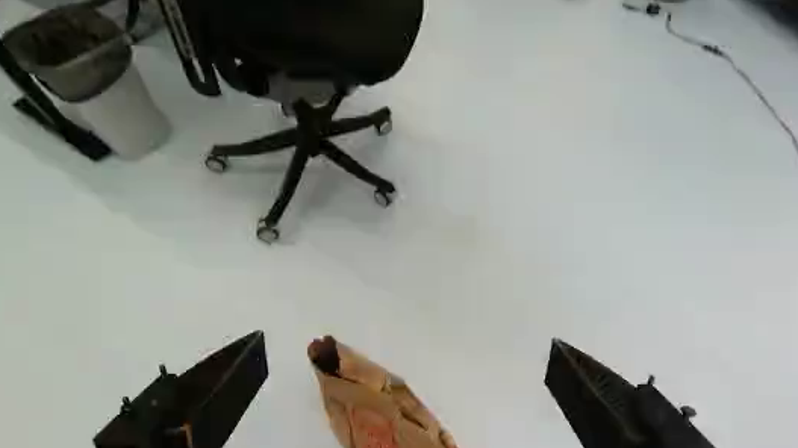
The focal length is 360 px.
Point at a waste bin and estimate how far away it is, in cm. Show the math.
Position in the image: (105, 91)
Opposite edges: (69, 102), (128, 45)
Span in pixels = √((128 - 69)² + (102 - 45)²) = 82 px
Real span ≈ 24.1 cm
Depth = focal length × real span / span in pixels = 360 × 24.1 / 82 = 105.8 cm
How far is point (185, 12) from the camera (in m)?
0.568
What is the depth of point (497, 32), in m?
1.807
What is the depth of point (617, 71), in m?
1.630
